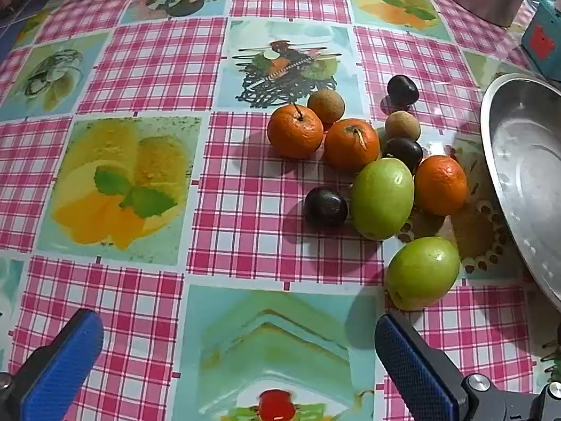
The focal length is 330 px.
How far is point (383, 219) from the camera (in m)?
0.169
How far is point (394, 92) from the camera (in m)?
0.223
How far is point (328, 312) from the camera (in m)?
0.182
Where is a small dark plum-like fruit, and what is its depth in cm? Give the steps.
Pixel: (324, 208)
Opposite edges: (325, 187), (325, 226)
Apparent span = 226 - 187 = 39 px
Physical span: about 2.4 cm
Depth = focal length * physical span / apparent span = 330 * 2.4 / 39 = 20.3 cm
